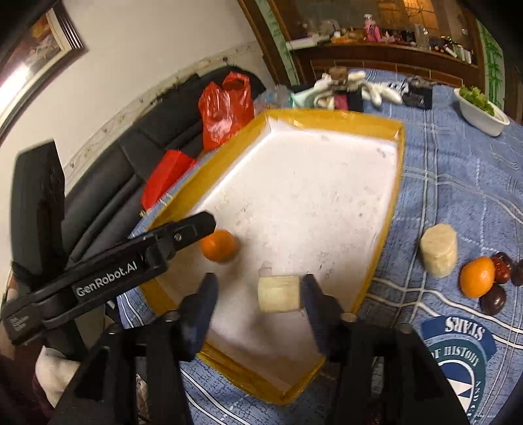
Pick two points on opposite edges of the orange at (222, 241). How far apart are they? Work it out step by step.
True size ≈ 3.3 cm
Opposite edges: (210, 260), (229, 232)
Size in pixels = √((229 - 210)² + (260 - 232)²) = 34 px
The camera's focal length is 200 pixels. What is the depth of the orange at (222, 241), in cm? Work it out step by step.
Depth = focal length · true size / size in pixels = 200 · 3.3 / 34 = 19.4 cm
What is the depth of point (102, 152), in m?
0.872
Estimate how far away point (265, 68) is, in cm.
135.2
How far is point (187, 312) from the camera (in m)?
0.080
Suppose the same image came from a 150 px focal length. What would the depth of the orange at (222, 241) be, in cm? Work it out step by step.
Depth = focal length · true size / size in pixels = 150 · 3.3 / 34 = 14.6 cm
